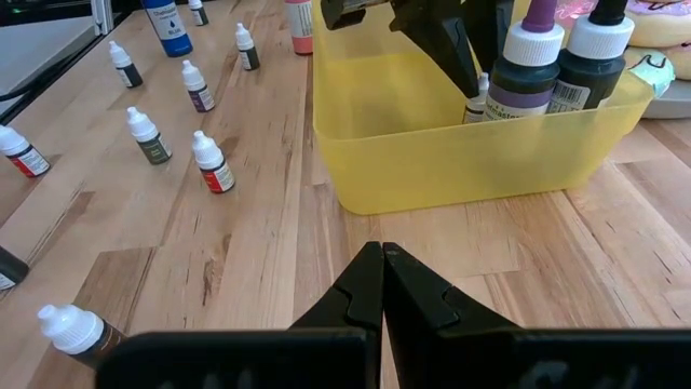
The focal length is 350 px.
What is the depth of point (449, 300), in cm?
6.8
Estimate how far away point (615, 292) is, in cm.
18.0
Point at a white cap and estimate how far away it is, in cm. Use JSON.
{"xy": [70, 324], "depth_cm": 15.3}
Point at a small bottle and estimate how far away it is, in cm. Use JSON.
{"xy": [217, 173], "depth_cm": 24.9}
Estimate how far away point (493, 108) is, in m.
0.208
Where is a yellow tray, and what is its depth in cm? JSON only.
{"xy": [408, 160], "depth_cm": 19.1}
